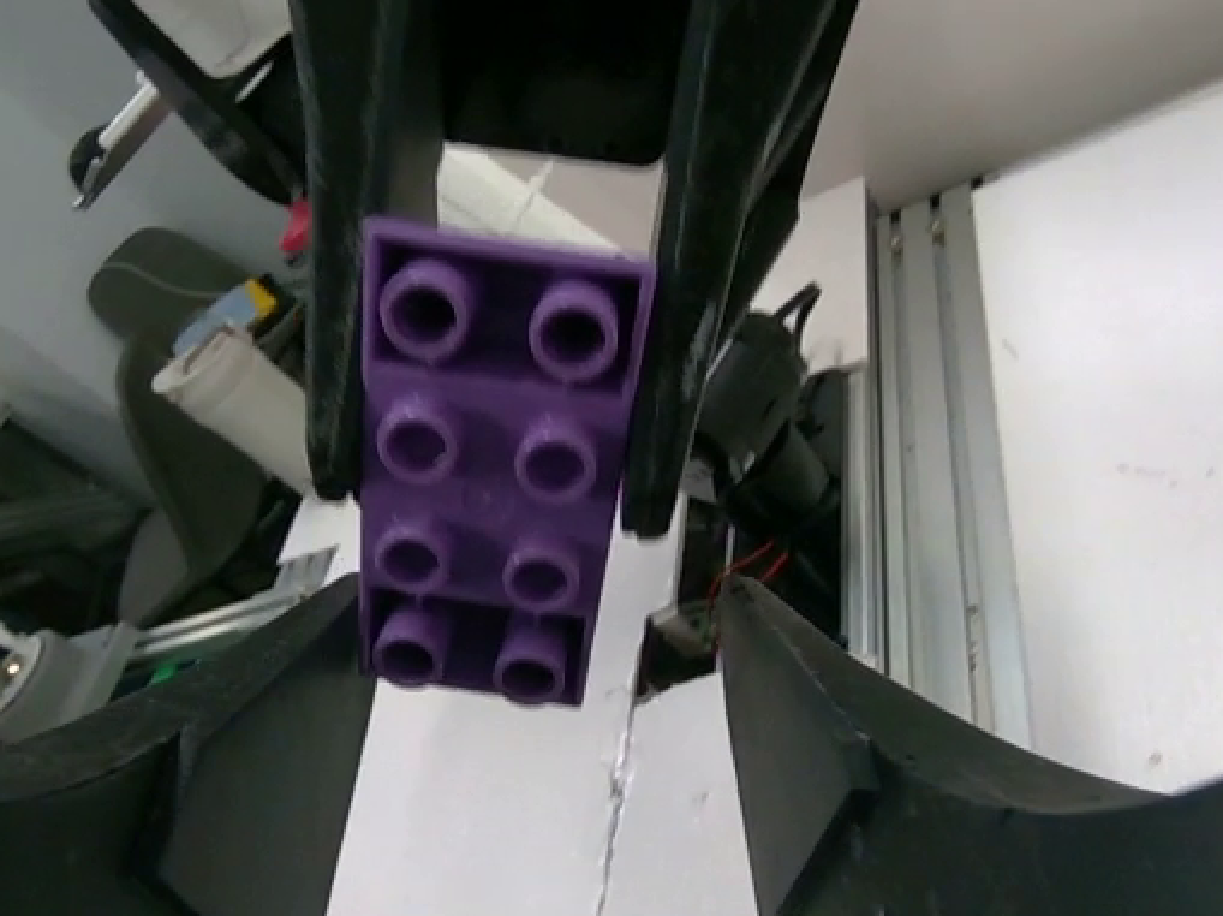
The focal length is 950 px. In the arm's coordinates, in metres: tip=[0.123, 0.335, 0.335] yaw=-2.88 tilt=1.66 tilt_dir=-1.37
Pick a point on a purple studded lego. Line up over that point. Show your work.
Purple studded lego: pixel (500, 347)
Where the gripper would land: below the picture
Error right in the picture ≈ 0.027 m
Error up in the picture ≈ -0.007 m, ignoring height (the point only appears above the landing spot because of the viewpoint)
Picture right, in the arm's axes = (cos(yaw), sin(yaw)) = (cos(-2.88), sin(-2.88)) = (-0.966, -0.259)
Picture up, in the arm's axes = (-sin(yaw), cos(yaw)) = (0.259, -0.966)
Move = error right * picture right + error up * picture up = 0.027 * (-0.966, -0.259) + (-0.007) * (0.259, -0.966) = (-0.028, 0.000) m
Target = tip + move = (0.123, 0.335) + (-0.028, 0.000) = (0.095, 0.335) m
Length of the move = sqrt((-0.028)^2 + 0.000^2) = 0.028 m
Lined up before the move (within 0.02 m)? 0.028 >= 0.02, so no
